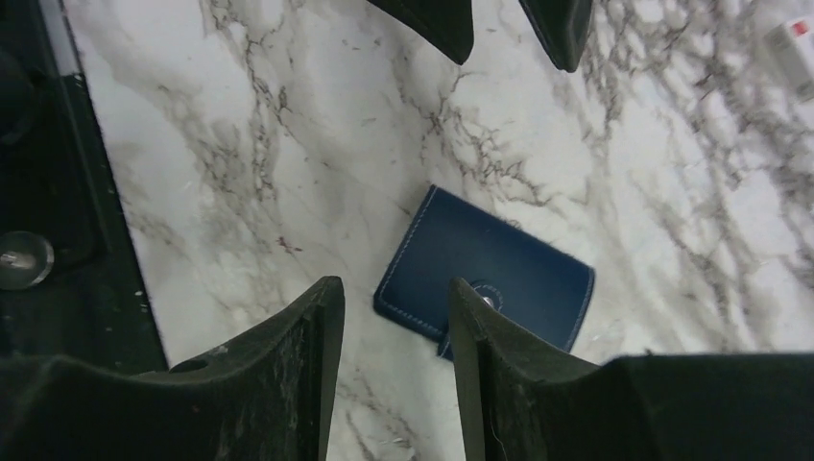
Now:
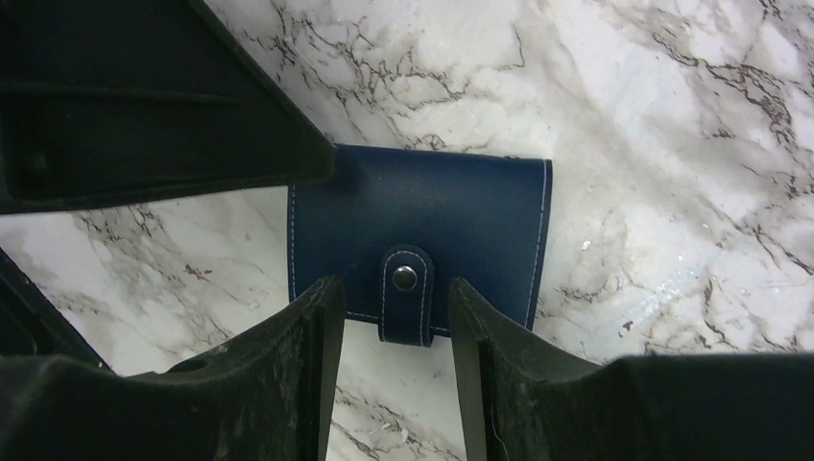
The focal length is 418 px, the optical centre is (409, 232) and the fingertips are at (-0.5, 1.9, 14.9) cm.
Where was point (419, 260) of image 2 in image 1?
[497, 297]
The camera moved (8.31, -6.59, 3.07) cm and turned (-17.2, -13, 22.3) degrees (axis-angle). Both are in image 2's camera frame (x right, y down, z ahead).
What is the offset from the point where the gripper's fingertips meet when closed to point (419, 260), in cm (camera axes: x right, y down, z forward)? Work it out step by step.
In image 1: (497, 297)
Lens distortion: small
Corrected for the turn = (497, 297) rotated by (17.2, 13, -22.3) degrees = (598, 112)
Parallax in x = 598 - 419 = 179 px
Pixels from centre = 598 - 409 = 189 px
Depth = (focal length × move right - pixels from centre × move ahead) / parallax = (418 × 8.31 - 189 × 3.07) / 179 = (3473.58 - 580.23) / 179 = 2893.35 / 179 = 16.2 cm
Right of the camera = (x - centre x) × depth / focal length = (419 - 409) × 16.2 / 418 = 0.4 cm
Down from the camera = (y - centre y) × depth / focal length = (260 - 232) × 16.2 / 418 = 1.1 cm
Offset = (right, down, depth) - fingertips = (0.4, 1.1, 16.2) - (-0.5, 1.9, 14.9) = (0.9, -0.8, 1.3) cm
Between the fingers? maybe
